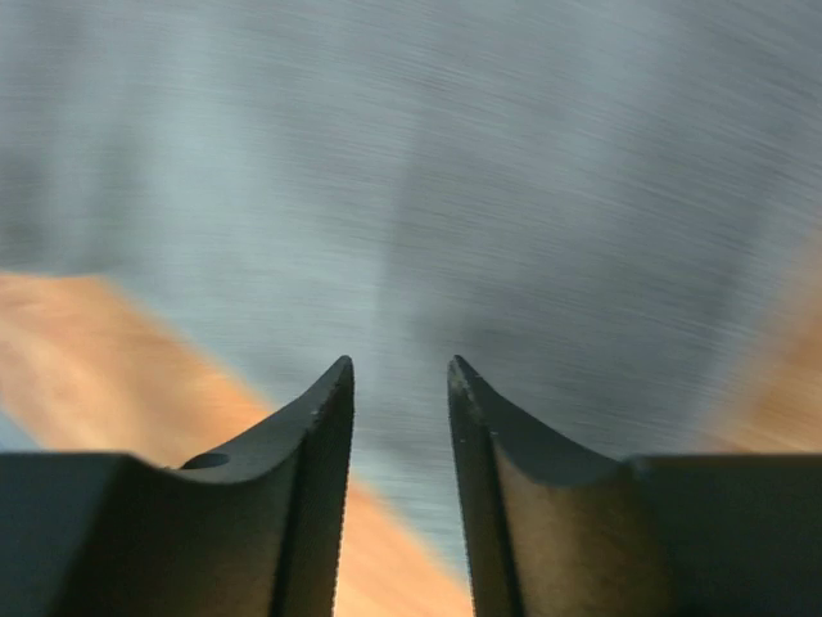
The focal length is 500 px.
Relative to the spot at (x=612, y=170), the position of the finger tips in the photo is lower.
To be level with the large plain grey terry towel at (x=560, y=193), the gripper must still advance 5 centimeters.
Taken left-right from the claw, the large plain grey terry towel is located 5 centimeters to the right.
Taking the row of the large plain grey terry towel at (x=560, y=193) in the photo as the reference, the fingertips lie below it.
